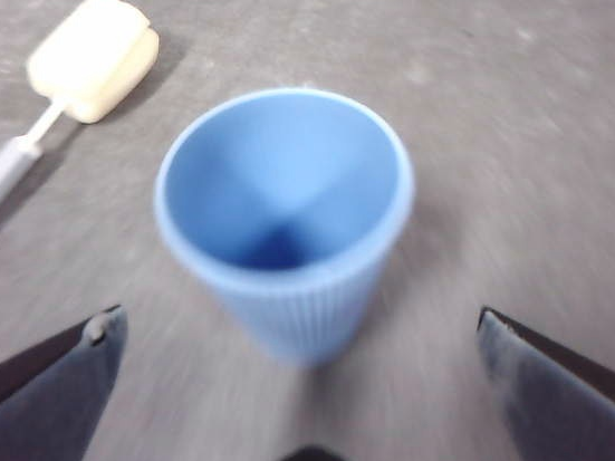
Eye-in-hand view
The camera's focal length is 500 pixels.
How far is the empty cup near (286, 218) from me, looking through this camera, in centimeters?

21.9 centimetres

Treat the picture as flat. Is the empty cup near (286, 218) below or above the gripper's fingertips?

above

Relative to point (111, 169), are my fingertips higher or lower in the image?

lower

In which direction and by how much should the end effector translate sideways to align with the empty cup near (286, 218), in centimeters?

0.8 centimetres to the left

